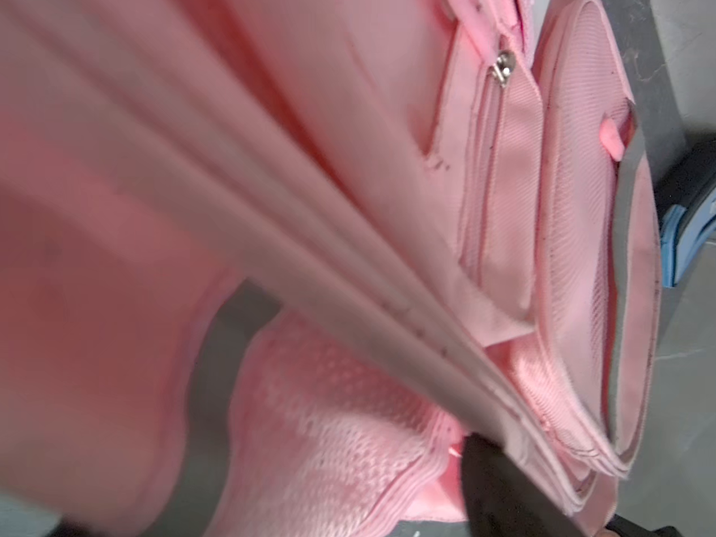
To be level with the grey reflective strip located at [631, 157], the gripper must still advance 17 centimetres.
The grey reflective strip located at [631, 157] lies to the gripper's right.
